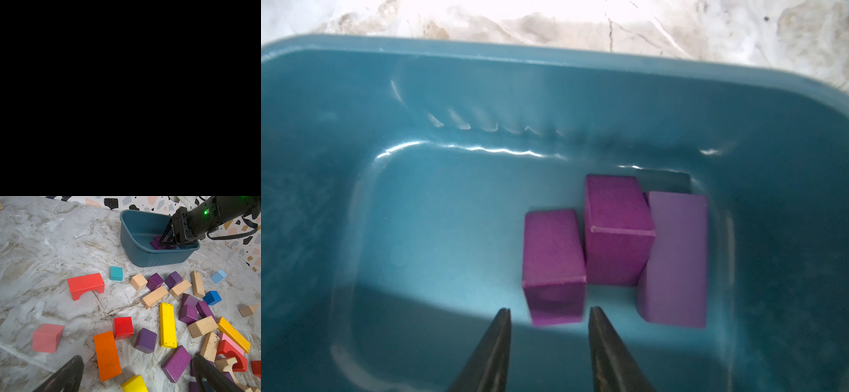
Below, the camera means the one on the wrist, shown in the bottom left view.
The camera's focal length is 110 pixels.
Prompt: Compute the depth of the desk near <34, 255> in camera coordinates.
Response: 24.1 cm

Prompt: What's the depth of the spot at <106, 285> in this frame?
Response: 24.7 cm

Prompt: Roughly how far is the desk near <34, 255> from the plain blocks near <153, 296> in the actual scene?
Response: 26.0 cm

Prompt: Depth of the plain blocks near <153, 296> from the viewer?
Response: 24.5 cm

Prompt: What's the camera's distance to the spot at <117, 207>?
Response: 46.1 cm

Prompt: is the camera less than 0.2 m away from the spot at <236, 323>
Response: Nope

